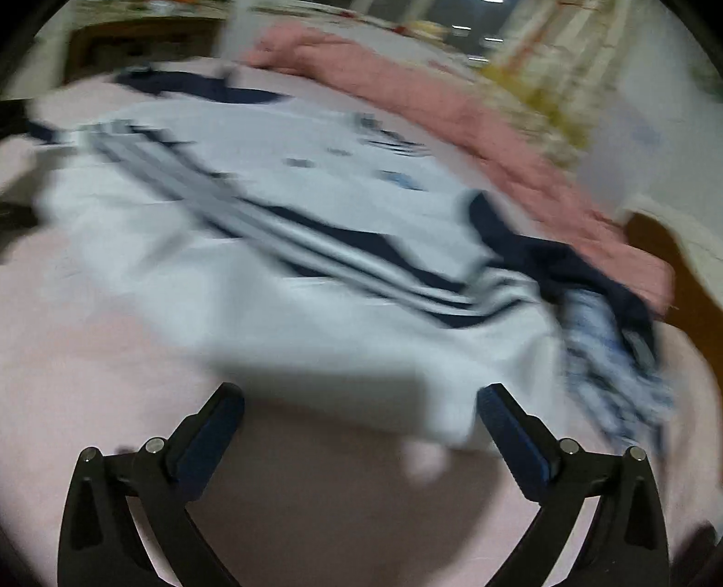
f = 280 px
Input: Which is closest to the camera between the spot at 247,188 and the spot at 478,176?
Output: the spot at 247,188
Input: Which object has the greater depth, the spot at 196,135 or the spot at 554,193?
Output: the spot at 554,193
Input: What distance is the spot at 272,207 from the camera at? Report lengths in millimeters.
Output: 207 mm
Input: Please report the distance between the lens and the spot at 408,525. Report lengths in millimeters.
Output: 96 mm
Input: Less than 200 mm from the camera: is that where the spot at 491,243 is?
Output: no
